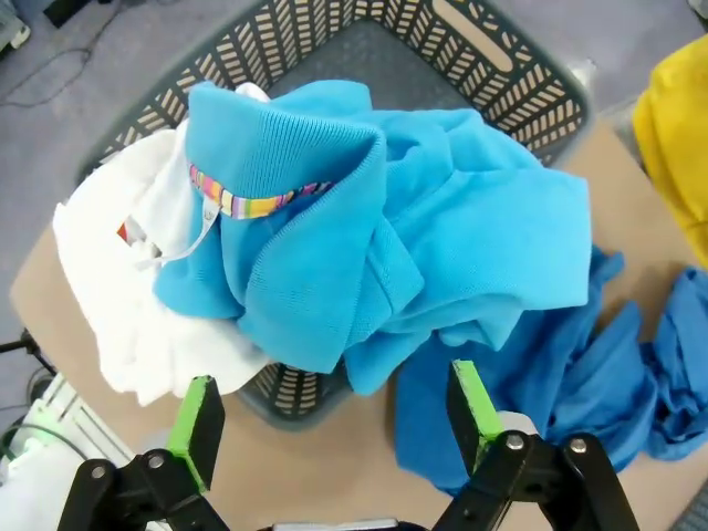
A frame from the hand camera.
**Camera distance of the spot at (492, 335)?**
The camera is 9.0in from the spot at (492, 335).

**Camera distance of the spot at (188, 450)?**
The camera is 3.8in from the spot at (188, 450).

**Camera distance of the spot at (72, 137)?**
The camera is 45.5in from the spot at (72, 137).

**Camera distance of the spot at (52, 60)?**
The camera is 44.9in from the spot at (52, 60).

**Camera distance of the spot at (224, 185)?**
The camera is 5.8in from the spot at (224, 185).

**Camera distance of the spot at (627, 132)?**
The camera is 20.5in from the spot at (627, 132).

